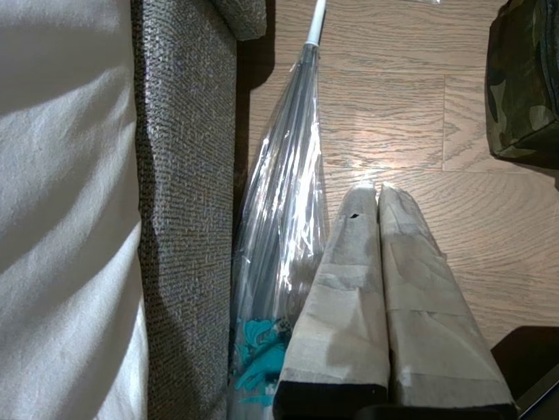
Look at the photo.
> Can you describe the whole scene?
The view looks down at a wood floor next to grey woven upholstery with white fabric on the left. A clear, plastic-looking umbrella with a white tip and a teal design lies on the floor. Two pale, wrapped gripper fingers reach in from the bottom, and a camouflage item sits at the upper right.
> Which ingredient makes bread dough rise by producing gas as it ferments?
Yeast
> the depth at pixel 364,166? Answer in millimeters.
593mm
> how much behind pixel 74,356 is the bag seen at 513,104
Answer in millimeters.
272mm
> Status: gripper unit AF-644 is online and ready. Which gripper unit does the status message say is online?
The gripper unit that is online is AF-644.
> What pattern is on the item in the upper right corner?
It has a camouflage pattern.
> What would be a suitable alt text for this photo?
A folded clear umbrella lies on a wooden floor beside a grey upholstered piece of furniture, with two gripper fingers in the foreground.
